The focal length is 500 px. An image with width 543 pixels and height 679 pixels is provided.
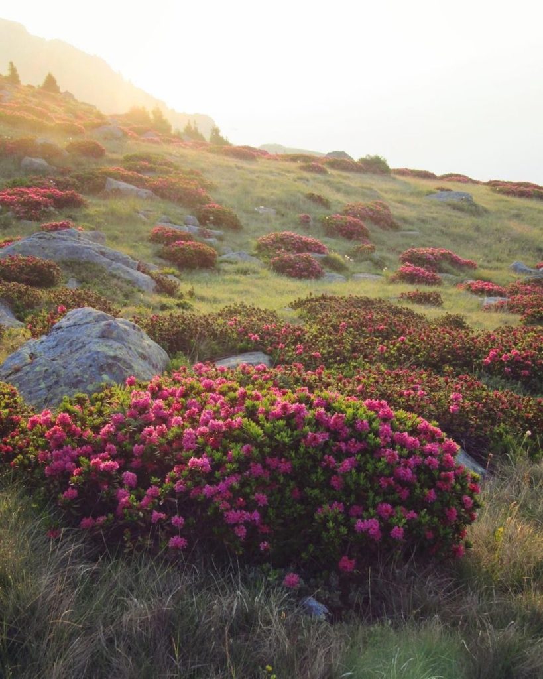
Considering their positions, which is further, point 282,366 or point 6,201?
point 6,201

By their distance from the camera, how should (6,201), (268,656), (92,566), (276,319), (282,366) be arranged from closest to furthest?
(268,656) < (92,566) < (282,366) < (276,319) < (6,201)

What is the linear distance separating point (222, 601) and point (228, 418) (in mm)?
1486

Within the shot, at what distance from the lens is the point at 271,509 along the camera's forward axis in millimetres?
3525

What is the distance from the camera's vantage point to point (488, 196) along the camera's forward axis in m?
38.5

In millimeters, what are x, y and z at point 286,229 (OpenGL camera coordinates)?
(687, 5168, -23594)

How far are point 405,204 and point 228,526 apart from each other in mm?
32781

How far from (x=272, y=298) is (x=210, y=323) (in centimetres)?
503

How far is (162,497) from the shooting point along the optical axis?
11.5 ft

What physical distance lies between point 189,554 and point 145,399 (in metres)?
1.51

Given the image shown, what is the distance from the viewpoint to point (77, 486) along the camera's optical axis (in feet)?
12.0

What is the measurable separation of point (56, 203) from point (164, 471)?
56.6ft

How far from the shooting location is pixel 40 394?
571 cm

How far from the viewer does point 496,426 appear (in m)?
6.13

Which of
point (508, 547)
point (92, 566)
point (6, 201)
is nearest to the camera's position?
point (92, 566)

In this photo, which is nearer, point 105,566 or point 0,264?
point 105,566

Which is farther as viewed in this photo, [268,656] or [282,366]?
[282,366]

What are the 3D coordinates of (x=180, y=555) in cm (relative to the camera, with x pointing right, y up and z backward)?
(-61, -146, -338)

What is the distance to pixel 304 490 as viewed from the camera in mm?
3674

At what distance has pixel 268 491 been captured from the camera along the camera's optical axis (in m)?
3.62

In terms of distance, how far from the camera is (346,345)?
862cm

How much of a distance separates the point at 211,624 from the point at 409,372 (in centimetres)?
527

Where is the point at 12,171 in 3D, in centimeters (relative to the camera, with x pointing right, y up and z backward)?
(-1135, 736, -2194)
